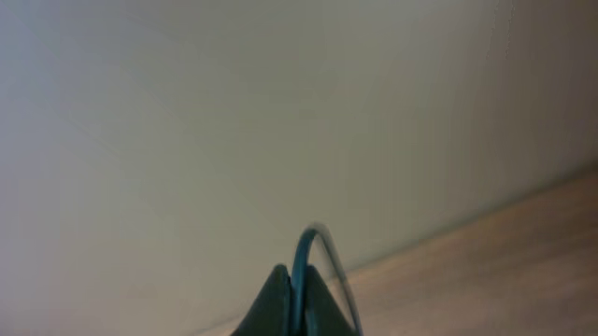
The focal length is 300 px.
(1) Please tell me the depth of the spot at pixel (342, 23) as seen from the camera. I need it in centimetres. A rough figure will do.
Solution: about 44 centimetres
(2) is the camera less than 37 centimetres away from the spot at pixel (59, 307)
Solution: no
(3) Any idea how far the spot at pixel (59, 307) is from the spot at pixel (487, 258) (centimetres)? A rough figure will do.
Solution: about 87 centimetres
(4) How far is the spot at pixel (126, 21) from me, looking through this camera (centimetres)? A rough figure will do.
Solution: about 42 centimetres
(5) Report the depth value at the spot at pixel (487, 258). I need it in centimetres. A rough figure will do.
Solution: about 54 centimetres
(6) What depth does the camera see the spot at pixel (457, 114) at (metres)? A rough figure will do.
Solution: about 0.52 metres
